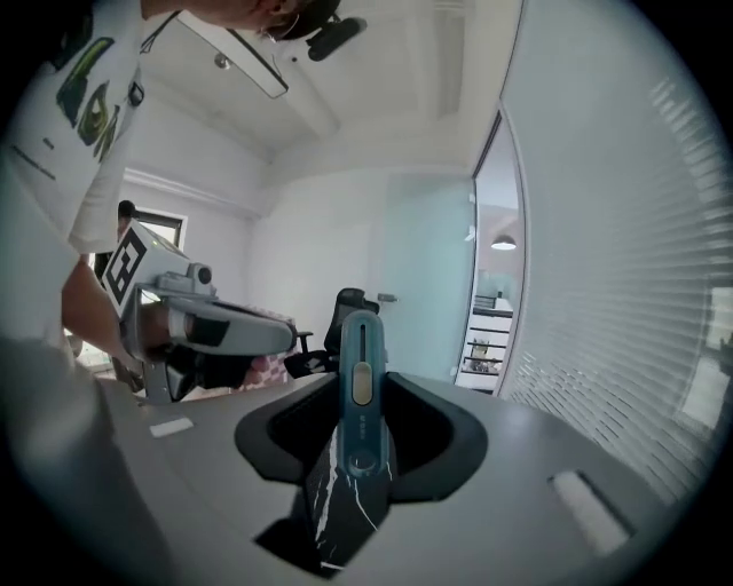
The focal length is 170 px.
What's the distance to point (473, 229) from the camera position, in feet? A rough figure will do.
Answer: Roughly 5 feet
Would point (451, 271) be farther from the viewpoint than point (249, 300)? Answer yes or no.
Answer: No
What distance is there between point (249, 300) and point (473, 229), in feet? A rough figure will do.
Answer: Roughly 10 feet
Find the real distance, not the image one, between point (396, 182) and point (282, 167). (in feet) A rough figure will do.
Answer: Roughly 6 feet
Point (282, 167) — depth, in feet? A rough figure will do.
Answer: Roughly 7 feet
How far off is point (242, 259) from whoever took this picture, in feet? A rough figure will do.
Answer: Roughly 8 feet
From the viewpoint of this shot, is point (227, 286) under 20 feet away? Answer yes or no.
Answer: Yes
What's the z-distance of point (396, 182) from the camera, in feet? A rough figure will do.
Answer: Roughly 5 feet
